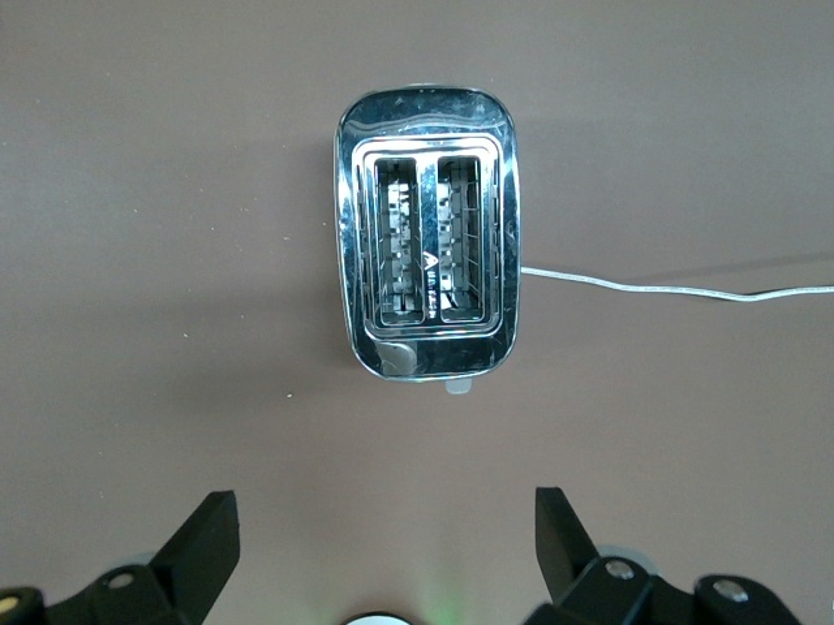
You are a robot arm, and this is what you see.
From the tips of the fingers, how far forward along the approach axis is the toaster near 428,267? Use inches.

10.8 in

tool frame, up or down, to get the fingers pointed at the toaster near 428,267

up

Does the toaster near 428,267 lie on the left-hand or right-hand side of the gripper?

right

